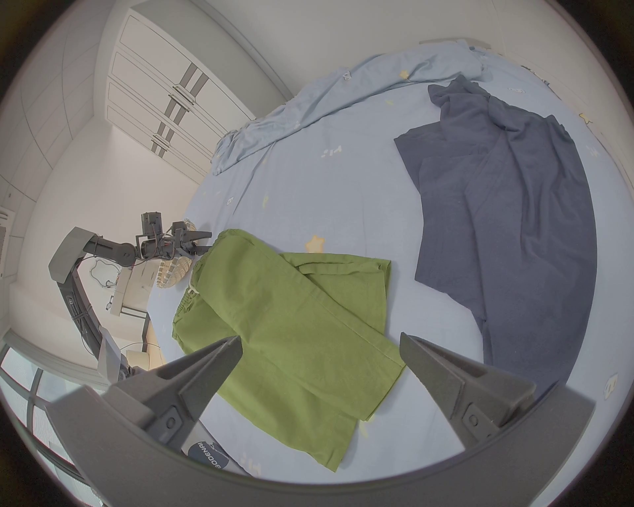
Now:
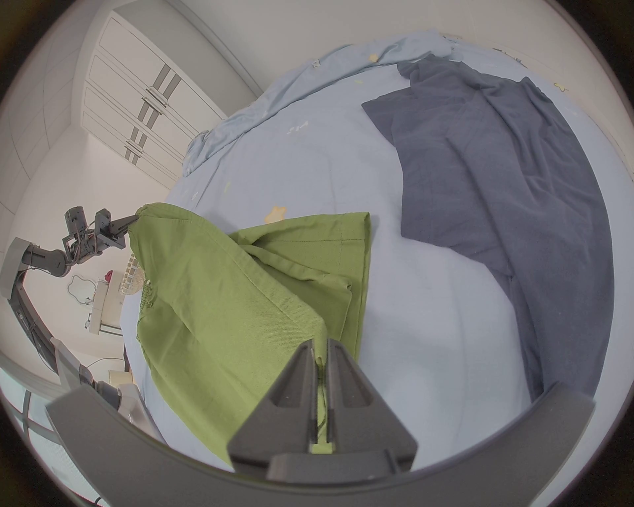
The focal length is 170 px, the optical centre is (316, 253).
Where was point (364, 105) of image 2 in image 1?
[396, 140]
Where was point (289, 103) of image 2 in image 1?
[320, 117]
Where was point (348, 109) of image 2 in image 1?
[379, 140]
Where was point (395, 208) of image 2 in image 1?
[413, 256]
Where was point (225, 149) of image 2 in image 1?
[257, 156]
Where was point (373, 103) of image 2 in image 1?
[405, 139]
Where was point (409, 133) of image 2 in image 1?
[434, 183]
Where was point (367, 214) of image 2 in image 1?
[390, 262]
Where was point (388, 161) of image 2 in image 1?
[412, 210]
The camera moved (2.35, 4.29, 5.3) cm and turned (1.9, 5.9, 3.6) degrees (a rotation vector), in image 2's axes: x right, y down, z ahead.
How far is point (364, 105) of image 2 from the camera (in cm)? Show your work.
In image 1: (396, 140)
Lens distortion: too large to triangulate
Depth ≈ 22.8 cm
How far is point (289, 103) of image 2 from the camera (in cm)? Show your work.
In image 1: (320, 117)
Lens distortion: too large to triangulate
Depth ≈ 42.5 cm
